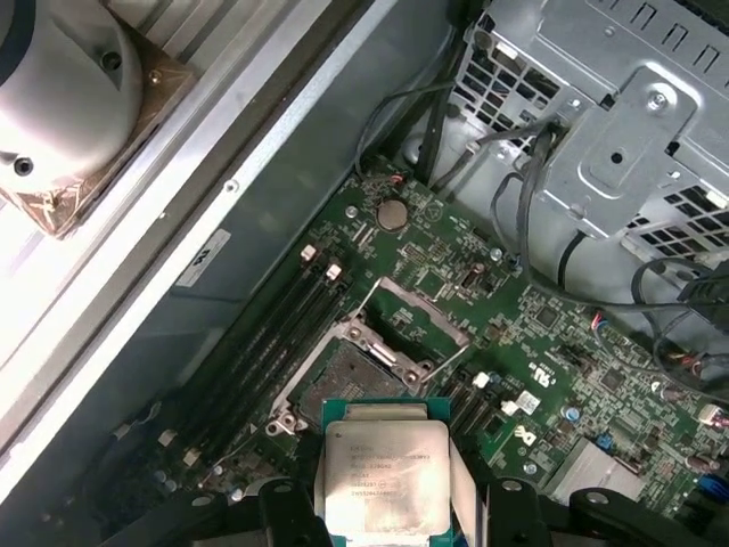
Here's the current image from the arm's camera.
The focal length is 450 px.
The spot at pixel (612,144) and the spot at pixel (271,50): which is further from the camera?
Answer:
The spot at pixel (271,50).
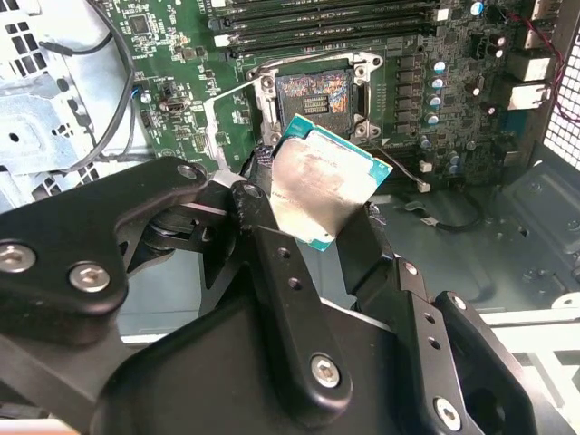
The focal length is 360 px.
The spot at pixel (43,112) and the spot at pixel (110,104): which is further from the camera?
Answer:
The spot at pixel (110,104).
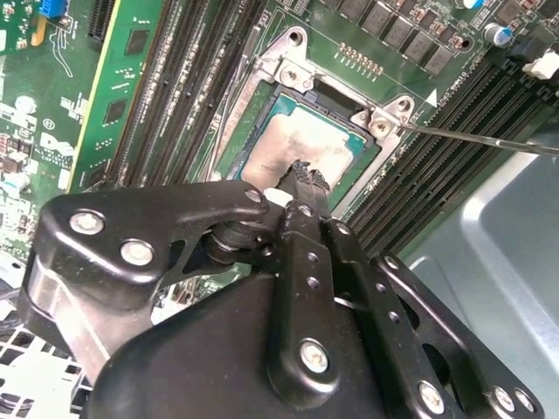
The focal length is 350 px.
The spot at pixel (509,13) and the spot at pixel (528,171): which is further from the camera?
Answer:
The spot at pixel (528,171).
